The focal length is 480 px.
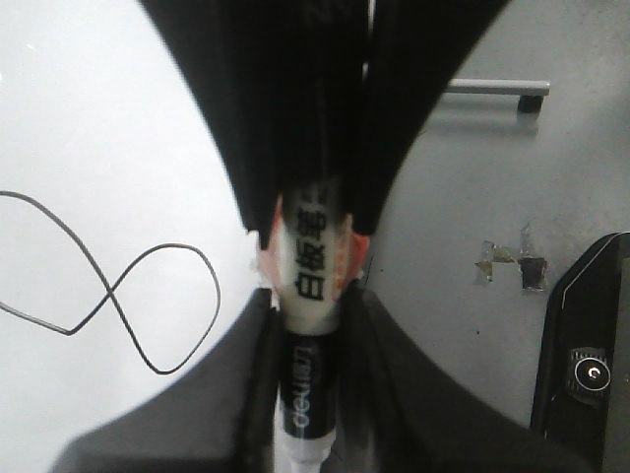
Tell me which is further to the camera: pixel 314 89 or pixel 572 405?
pixel 572 405

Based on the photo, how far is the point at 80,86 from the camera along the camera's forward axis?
0.968 ft

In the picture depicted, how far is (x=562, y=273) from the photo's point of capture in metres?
0.996

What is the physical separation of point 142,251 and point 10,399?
0.347 ft

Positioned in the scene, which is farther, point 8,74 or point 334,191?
point 8,74

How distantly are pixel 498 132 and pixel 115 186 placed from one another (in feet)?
3.438

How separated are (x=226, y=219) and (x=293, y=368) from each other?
246 mm

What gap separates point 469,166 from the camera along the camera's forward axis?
116.0 cm

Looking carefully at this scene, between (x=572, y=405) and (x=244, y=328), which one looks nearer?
(x=244, y=328)

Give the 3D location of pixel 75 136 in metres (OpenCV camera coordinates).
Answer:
(-0.145, -0.047, 0.293)

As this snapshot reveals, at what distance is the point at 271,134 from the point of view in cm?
8.4

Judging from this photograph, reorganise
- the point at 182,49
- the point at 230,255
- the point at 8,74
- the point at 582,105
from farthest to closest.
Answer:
the point at 582,105, the point at 230,255, the point at 8,74, the point at 182,49

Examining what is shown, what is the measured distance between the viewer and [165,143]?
1.068ft

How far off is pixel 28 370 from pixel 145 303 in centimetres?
7.2

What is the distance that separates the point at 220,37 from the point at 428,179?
3.771 feet

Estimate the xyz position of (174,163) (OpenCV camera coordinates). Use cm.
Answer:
(-9.6, -3.5, 32.8)

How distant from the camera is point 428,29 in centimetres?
6.6

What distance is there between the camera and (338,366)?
116 mm

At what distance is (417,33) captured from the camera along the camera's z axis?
0.067 metres

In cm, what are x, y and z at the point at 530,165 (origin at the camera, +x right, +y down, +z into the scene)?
(49.2, -11.4, 111.6)

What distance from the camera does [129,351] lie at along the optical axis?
0.305 m

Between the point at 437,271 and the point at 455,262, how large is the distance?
4.4 centimetres

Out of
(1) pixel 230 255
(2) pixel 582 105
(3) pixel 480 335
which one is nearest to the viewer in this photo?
(1) pixel 230 255
